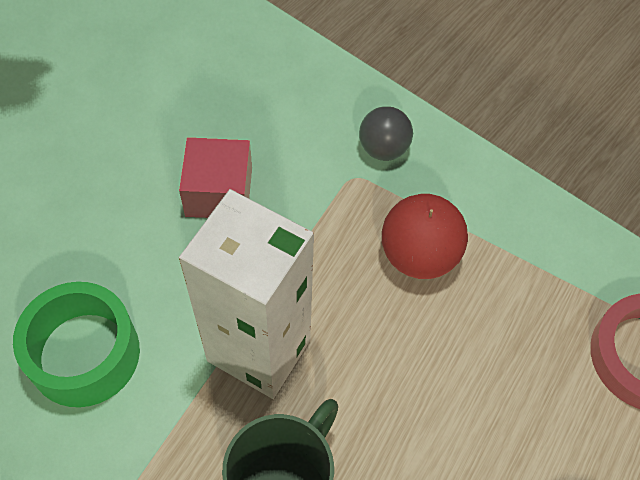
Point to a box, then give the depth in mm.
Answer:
(251, 291), 553 mm

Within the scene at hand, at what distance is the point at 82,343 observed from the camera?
29.49 inches

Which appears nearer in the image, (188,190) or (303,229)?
(303,229)

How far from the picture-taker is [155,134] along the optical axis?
2.823 ft

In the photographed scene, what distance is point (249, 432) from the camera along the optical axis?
622 millimetres

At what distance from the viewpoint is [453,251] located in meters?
0.74

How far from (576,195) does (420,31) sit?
0.54 meters

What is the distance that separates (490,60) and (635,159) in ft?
1.29

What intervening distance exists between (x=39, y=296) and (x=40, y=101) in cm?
25.7

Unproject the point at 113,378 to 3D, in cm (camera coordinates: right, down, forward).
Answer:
(-17.4, 11.7, 70.2)

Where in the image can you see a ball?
[386, 133]

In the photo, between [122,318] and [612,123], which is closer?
[122,318]

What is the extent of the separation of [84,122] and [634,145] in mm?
1319

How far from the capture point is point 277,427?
637mm

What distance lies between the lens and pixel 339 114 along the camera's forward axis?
2.882ft

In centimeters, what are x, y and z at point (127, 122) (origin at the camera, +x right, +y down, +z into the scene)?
(-20.1, -12.2, 86.7)

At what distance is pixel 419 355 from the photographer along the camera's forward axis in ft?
2.46

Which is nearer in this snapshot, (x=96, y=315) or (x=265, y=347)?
(x=265, y=347)

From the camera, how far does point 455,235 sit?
2.415 ft
